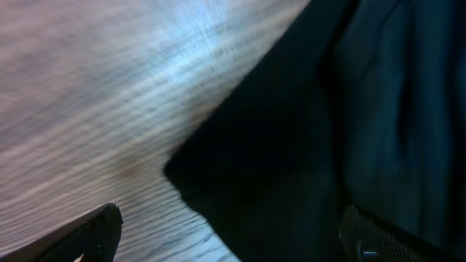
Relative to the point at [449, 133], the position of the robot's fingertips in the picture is lower.
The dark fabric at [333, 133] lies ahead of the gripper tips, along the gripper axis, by 4 cm.
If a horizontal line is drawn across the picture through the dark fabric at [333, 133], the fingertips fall below it.
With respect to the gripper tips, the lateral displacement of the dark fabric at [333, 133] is 5 cm to the right.
